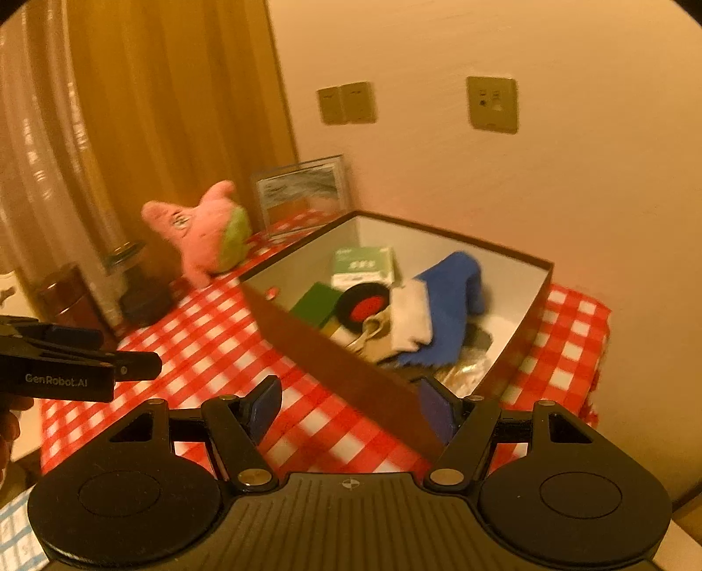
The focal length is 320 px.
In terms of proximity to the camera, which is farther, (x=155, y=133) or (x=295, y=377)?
(x=155, y=133)

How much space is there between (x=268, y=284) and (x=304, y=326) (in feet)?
0.535

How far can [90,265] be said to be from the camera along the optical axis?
0.539 m

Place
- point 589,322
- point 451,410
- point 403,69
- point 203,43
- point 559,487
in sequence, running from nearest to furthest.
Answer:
point 559,487 < point 451,410 < point 589,322 < point 403,69 < point 203,43

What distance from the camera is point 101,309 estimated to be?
521 millimetres

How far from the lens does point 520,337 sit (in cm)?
29.1

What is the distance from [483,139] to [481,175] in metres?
0.066

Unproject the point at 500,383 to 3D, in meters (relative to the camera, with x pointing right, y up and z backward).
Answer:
(0.152, -0.080, -0.298)

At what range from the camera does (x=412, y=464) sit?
30.6 centimetres

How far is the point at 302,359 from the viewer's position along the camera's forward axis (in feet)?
1.342

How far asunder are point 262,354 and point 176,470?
1.421ft

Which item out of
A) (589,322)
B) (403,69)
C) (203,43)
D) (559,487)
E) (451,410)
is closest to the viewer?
(559,487)

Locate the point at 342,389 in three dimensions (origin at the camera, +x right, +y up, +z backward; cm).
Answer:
(-0.8, -9.7, -36.0)

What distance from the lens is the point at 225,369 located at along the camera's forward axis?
1.510ft

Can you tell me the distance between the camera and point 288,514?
0.152 feet

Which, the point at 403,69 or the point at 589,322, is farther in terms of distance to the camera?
the point at 403,69

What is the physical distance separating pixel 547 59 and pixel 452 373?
1.484 feet

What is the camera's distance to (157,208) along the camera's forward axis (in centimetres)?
59.0

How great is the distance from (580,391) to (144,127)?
897 millimetres

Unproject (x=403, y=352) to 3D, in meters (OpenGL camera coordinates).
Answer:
(0.061, -0.056, -0.364)

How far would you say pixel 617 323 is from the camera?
0.418 metres

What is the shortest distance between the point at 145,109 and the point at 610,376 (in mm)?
1085
